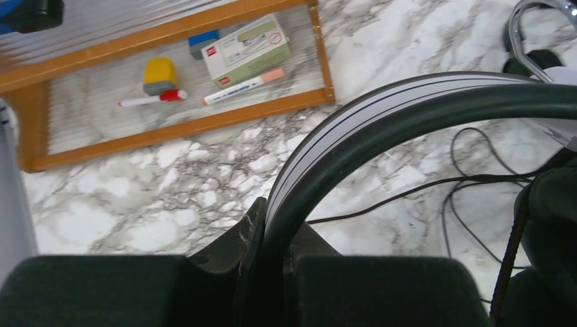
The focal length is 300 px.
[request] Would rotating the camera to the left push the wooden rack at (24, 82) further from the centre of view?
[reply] no
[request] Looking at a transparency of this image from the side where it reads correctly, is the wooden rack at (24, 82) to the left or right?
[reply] left
